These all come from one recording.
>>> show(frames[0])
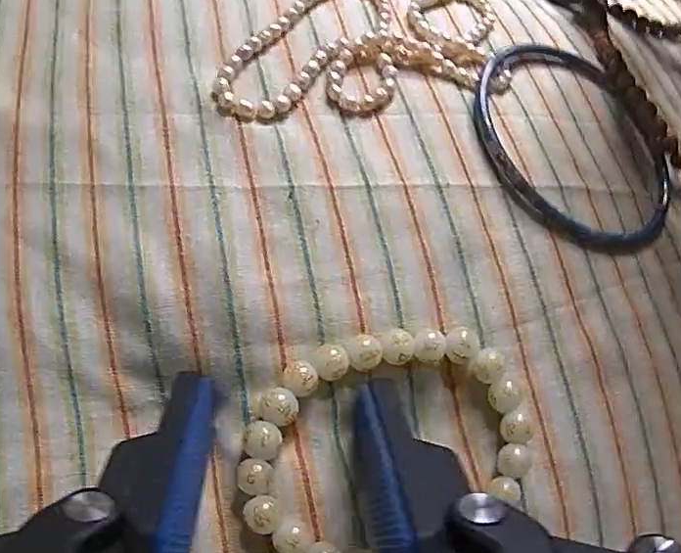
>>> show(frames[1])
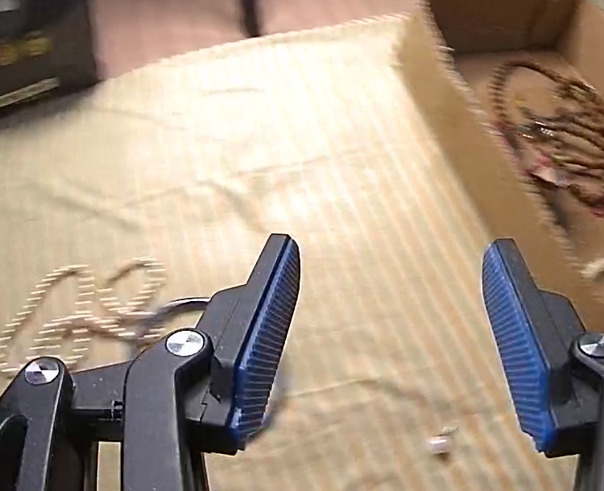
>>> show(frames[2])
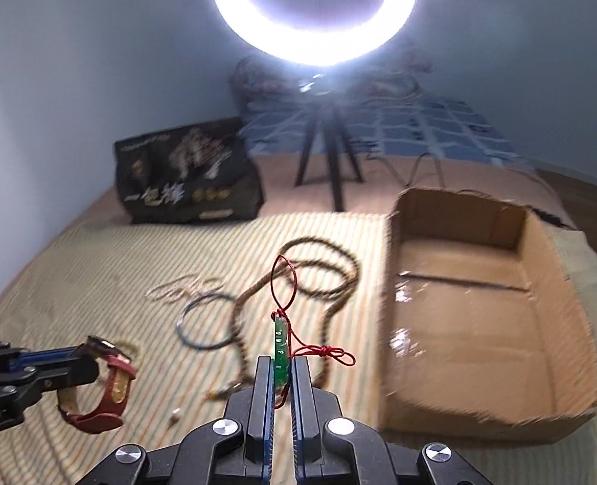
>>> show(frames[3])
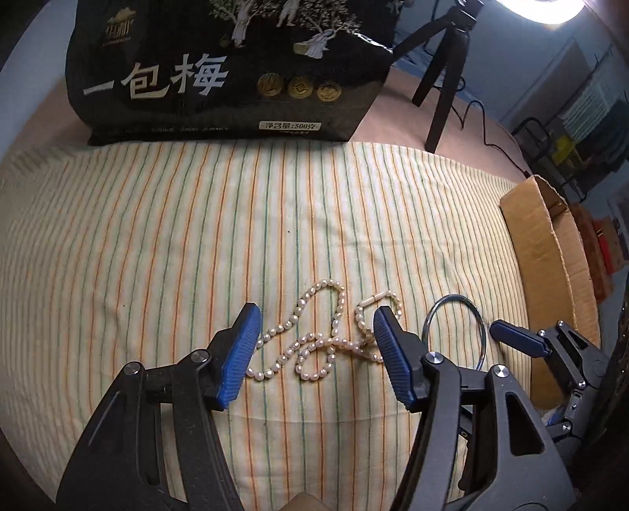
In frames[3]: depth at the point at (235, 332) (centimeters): 8.9
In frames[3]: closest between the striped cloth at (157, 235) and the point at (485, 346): striped cloth at (157, 235)
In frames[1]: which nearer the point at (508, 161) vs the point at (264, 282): point at (264, 282)
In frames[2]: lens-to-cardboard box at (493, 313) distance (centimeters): 25.7
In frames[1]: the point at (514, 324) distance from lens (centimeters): 9.0
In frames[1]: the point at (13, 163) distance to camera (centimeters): 25.5
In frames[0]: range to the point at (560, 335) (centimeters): 14.0
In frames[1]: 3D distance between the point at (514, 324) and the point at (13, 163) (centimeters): 27.4
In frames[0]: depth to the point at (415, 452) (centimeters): 9.8
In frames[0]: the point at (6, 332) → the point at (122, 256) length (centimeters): 3.0
